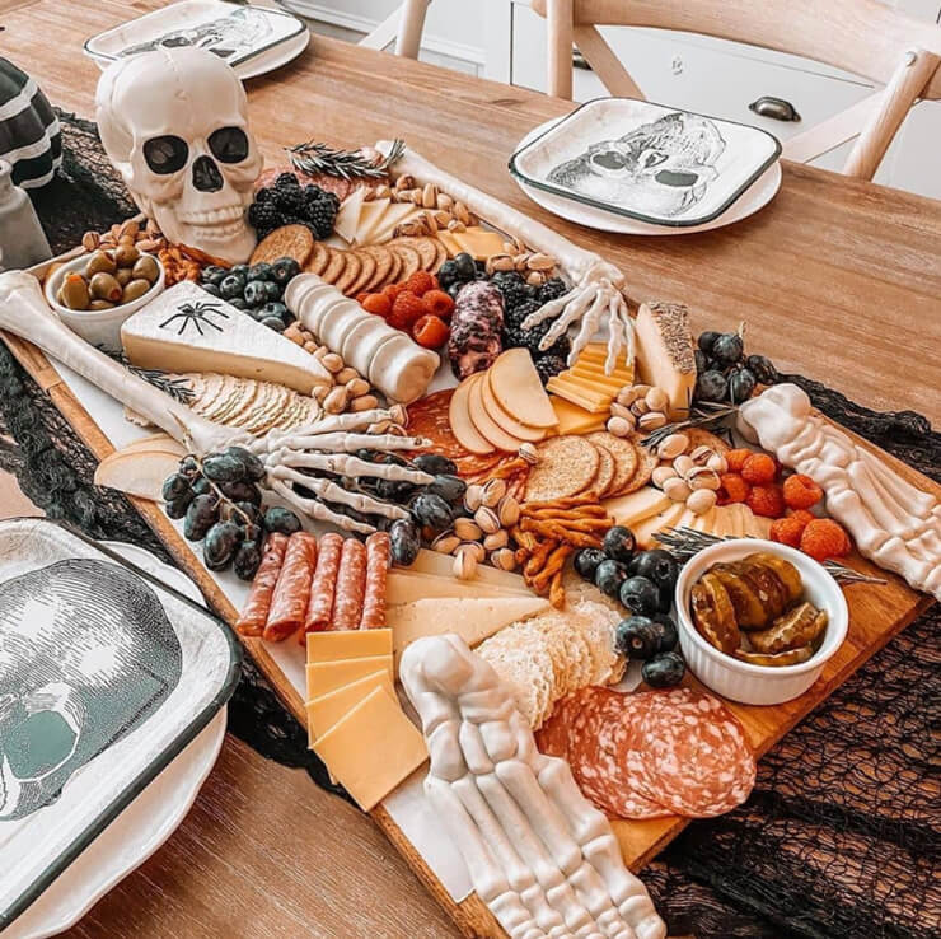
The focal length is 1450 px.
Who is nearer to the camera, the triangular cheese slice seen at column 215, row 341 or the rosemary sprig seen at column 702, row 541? The rosemary sprig.
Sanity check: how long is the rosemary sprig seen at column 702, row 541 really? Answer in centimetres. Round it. Approximately 14 cm.
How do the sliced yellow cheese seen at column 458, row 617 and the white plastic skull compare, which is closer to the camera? The sliced yellow cheese.
